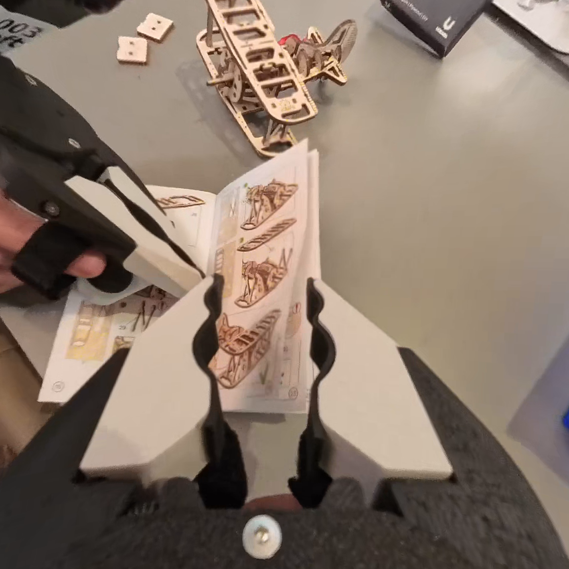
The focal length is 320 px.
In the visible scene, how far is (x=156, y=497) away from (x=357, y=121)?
338 millimetres

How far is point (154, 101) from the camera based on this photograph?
0.291m

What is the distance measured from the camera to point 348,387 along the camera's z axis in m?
0.079

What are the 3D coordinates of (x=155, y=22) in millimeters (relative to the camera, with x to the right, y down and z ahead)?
(-123, -243, 324)

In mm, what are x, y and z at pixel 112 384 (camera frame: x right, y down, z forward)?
(-43, 26, 77)

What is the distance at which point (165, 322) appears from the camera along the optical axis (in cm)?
10.1

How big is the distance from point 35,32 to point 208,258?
14.1cm

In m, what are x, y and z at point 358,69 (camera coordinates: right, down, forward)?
(0.073, -0.212, 0.351)

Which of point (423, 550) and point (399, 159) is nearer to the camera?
point (423, 550)

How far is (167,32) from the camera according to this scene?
32.7 cm

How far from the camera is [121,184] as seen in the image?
187mm

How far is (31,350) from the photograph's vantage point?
0.193 metres

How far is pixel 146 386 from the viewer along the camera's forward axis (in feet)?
0.253

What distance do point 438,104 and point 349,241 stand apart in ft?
0.633

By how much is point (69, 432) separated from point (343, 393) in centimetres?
6.2

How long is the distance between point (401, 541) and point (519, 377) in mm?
253

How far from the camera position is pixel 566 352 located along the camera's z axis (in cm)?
25.9

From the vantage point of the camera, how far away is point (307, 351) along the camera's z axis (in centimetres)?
15.3

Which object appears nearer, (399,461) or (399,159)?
(399,461)
